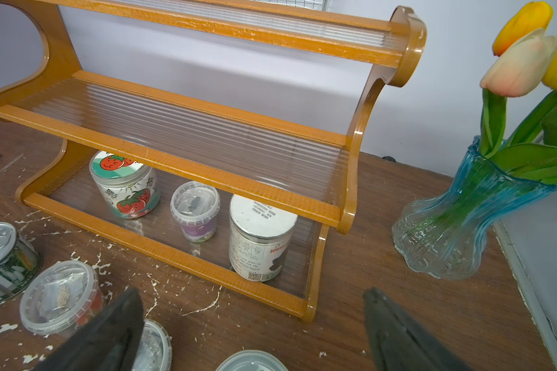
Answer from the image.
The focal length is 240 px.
**Nearer to the end effector: the tomato-lidded tub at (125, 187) or the white-label tin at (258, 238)?**
The white-label tin.

